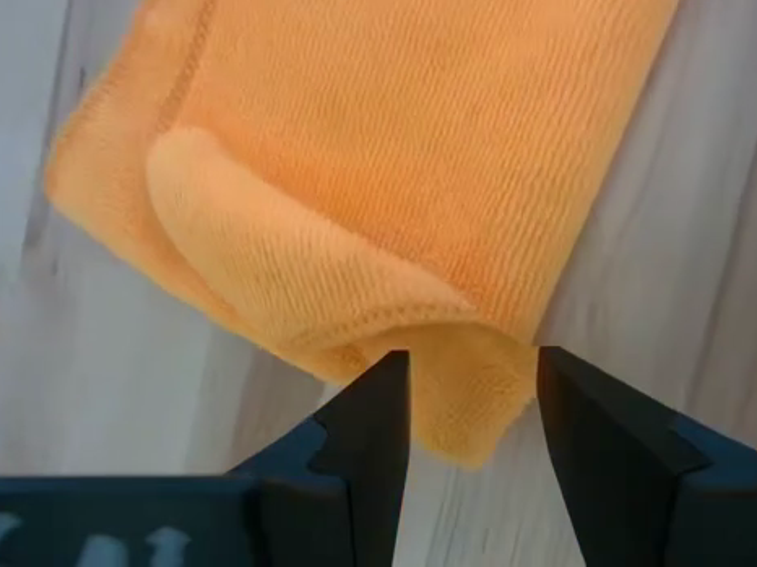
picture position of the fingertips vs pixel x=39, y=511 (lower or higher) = Higher.
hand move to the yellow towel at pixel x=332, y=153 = Left: 36 mm / up: 38 mm / forward: 59 mm.
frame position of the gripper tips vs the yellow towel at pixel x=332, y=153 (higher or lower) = Lower.
